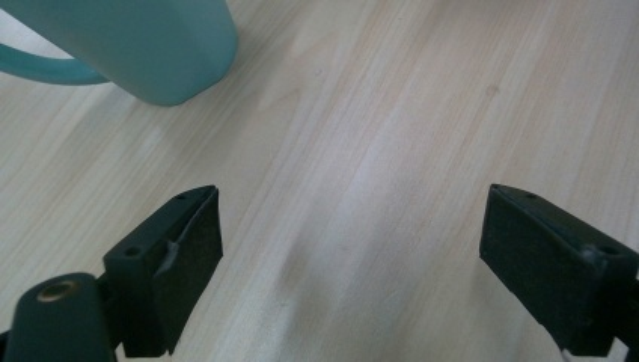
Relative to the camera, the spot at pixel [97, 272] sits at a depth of 155 mm.
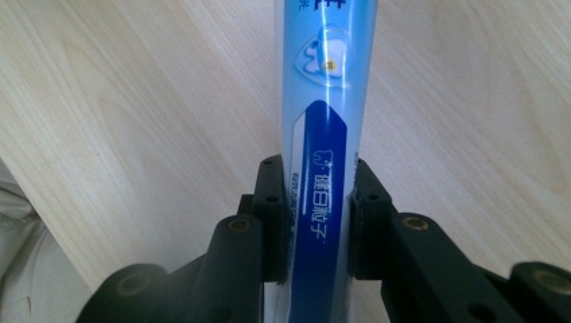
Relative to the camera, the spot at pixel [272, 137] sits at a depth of 162 mm.
